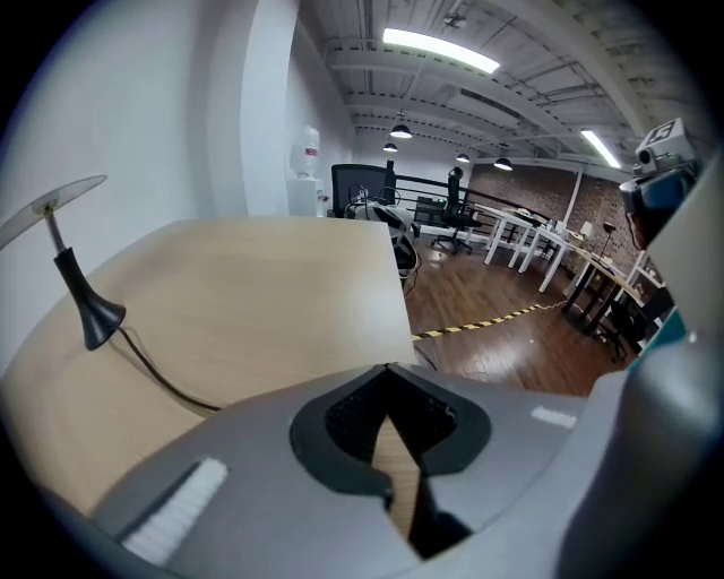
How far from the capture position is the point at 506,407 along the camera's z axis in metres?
0.044

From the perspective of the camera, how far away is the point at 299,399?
0.062 m

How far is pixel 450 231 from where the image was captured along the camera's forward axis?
3.085 m

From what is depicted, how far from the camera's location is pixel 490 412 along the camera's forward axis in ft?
0.146

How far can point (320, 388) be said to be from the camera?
0.072 metres

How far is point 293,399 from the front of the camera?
0.062 m

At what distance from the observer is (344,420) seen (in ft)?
0.197

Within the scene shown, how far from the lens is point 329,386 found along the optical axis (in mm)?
74

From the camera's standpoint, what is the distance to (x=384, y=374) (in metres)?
0.089

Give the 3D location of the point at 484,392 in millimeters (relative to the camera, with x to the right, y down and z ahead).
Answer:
(52, 48, 58)
